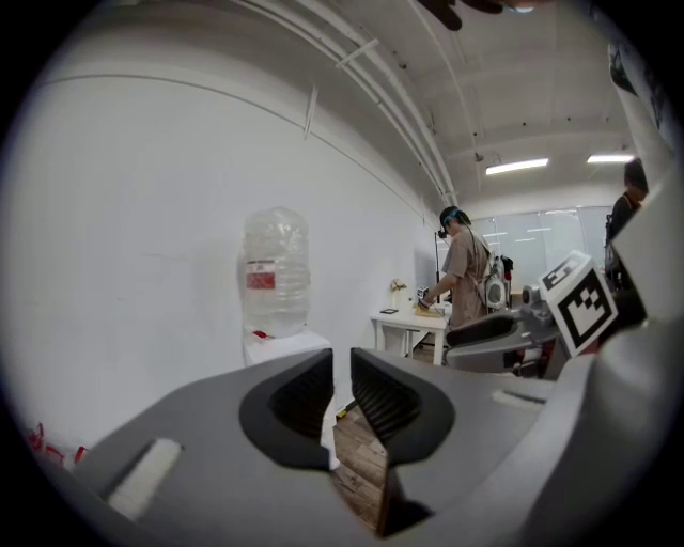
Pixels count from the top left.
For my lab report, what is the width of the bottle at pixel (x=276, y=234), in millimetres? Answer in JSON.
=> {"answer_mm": 234}
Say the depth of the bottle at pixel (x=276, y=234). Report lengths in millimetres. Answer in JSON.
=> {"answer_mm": 521}
